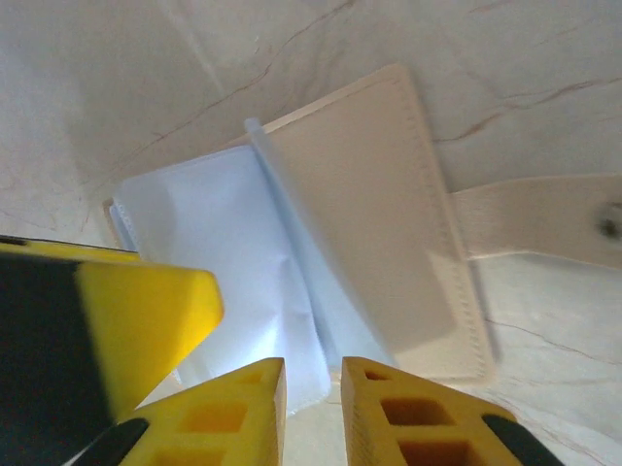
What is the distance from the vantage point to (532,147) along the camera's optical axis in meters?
0.10

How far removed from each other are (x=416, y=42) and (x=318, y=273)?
0.262 feet

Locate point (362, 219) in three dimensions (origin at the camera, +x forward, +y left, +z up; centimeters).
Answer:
(13.3, -1.9, 0.5)

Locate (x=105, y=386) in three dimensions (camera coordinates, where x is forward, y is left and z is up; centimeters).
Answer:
(7.9, 4.2, -3.2)

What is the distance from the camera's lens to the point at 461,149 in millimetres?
112

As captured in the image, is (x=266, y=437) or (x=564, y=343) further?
(x=564, y=343)

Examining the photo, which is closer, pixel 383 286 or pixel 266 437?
pixel 266 437

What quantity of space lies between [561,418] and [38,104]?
271 millimetres

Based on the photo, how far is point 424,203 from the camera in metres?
0.12

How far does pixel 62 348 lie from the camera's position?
0.246 ft

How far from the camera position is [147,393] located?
8.6 cm

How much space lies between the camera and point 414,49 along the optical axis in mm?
111

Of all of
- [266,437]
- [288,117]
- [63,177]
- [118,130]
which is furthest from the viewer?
[63,177]

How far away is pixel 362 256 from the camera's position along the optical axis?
0.14 metres

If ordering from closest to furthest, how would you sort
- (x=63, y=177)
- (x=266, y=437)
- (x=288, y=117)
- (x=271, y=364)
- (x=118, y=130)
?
(x=266, y=437), (x=271, y=364), (x=288, y=117), (x=118, y=130), (x=63, y=177)

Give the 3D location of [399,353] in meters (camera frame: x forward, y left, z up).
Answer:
(0.141, -0.035, -0.044)

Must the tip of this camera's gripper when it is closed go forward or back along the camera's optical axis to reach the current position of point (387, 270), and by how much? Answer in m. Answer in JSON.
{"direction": "forward", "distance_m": 0.041}

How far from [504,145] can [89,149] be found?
0.615 feet

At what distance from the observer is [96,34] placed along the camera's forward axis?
0.553 ft

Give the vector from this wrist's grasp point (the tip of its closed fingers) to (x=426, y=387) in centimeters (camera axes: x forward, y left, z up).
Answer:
(-2.0, -2.2, 0.5)

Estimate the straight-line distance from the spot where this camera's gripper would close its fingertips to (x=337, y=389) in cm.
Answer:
7.4

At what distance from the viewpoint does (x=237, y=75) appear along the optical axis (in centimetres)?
14.1

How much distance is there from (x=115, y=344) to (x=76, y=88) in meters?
0.16

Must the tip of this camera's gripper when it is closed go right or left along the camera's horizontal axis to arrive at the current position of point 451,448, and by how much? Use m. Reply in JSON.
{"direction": "right", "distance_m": 0.021}

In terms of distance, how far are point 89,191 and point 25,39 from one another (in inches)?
3.21

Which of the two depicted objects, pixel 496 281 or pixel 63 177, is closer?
pixel 496 281
